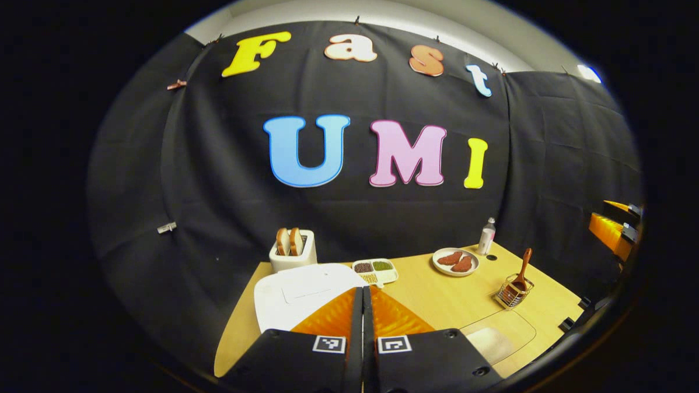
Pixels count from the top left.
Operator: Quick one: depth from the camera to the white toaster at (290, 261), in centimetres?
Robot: It's 47.3 cm away.
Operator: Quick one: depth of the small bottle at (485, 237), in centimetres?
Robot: It's 63.7 cm away.
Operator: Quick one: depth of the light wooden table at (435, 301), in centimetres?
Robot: It's 43.4 cm away.
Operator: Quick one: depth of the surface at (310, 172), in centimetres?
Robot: It's 65.1 cm away.
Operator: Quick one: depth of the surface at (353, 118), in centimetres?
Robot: It's 63.1 cm away.
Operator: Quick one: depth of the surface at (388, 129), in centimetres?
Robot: It's 65.8 cm away.
